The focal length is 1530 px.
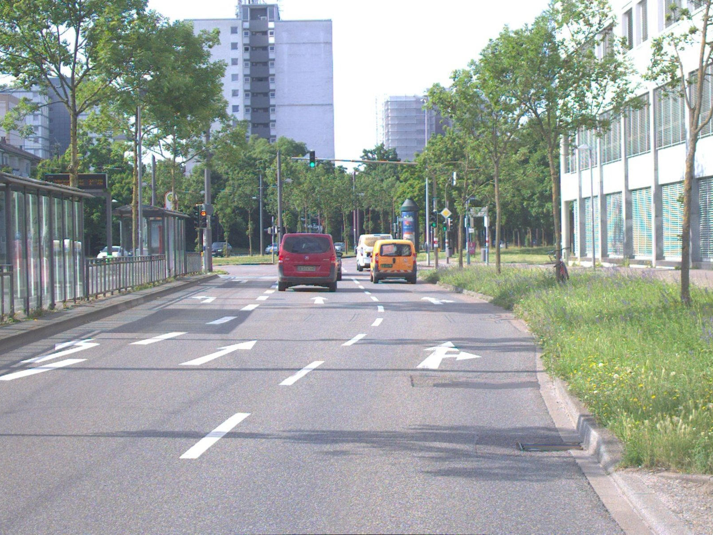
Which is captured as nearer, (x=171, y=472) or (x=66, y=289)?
(x=171, y=472)

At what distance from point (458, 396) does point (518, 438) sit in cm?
306

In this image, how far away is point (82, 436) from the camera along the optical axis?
39.7 ft

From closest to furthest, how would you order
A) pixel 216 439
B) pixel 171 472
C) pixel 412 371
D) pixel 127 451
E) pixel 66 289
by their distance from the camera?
pixel 171 472 → pixel 127 451 → pixel 216 439 → pixel 412 371 → pixel 66 289

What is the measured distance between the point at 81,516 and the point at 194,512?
2.15 ft

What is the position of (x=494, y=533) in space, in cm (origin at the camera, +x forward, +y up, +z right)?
(835, -144, 75)

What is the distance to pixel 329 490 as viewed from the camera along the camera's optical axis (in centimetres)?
978

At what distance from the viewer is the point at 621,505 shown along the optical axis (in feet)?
30.8

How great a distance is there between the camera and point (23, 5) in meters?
35.9

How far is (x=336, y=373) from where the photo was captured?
58.7 ft

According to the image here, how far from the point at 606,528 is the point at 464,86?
42336 mm

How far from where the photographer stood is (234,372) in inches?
704

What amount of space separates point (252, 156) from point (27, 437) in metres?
52.3

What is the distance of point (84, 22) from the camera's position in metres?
39.0

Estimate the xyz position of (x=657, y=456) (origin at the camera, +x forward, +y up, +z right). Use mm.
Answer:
(10519, -1292, 2070)

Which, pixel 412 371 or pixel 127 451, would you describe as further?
pixel 412 371

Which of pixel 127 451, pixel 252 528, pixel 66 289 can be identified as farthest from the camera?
pixel 66 289

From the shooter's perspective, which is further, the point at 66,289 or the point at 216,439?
the point at 66,289

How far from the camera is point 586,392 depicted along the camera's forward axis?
14140 millimetres

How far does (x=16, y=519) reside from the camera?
8472 millimetres

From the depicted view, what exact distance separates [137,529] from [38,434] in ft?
13.2

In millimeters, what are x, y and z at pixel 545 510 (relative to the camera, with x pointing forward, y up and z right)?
(9215, -1456, 1139)

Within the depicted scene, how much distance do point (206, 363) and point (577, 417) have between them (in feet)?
22.0
